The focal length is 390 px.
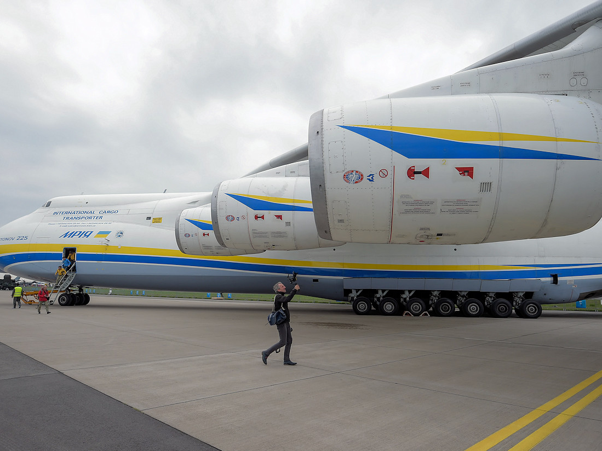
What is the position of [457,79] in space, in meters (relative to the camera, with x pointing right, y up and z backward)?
(2.61, 2.45, -6.59)

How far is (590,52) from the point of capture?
616 centimetres

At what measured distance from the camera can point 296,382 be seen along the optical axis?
16.0ft

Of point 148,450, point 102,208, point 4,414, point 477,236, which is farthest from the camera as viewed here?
point 102,208

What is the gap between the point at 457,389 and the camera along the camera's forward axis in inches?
184

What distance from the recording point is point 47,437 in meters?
3.10

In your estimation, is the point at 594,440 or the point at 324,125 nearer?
the point at 594,440

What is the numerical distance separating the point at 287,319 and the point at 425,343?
3.56 m

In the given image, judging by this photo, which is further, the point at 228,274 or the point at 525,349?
the point at 228,274

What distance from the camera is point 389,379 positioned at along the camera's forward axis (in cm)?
508

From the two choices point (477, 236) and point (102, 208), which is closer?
point (477, 236)

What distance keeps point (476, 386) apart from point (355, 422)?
2.06 meters

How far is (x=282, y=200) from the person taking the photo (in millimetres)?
10945

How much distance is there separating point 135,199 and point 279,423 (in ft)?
58.0

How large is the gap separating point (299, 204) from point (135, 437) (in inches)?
322

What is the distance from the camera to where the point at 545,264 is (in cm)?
1408

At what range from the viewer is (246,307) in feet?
61.1

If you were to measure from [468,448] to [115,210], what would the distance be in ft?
62.2

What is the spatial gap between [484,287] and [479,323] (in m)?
2.27

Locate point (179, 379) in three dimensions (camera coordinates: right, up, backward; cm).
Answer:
(-155, -195, -494)

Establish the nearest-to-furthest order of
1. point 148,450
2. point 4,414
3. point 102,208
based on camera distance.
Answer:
point 148,450, point 4,414, point 102,208

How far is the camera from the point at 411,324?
37.7 ft

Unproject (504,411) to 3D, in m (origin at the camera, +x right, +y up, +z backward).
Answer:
(2.03, -1.85, -3.93)
